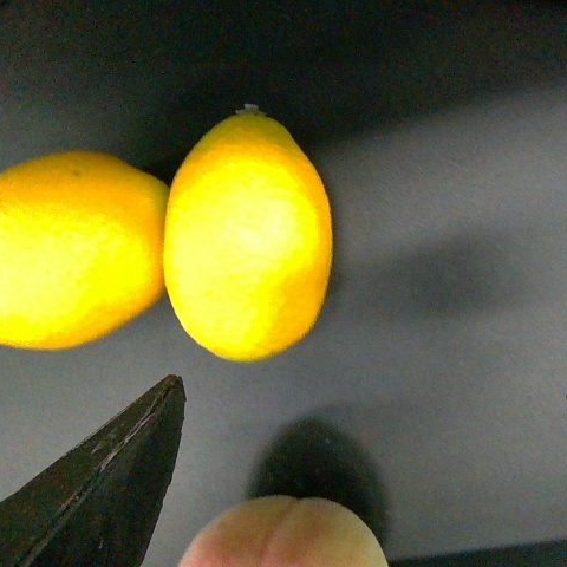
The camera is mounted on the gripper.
In this image, the peach-coloured fruit sits on the gripper's left.
Depth-wise, along the approach, the peach-coloured fruit lies in front of the fingers by 0.02 m.
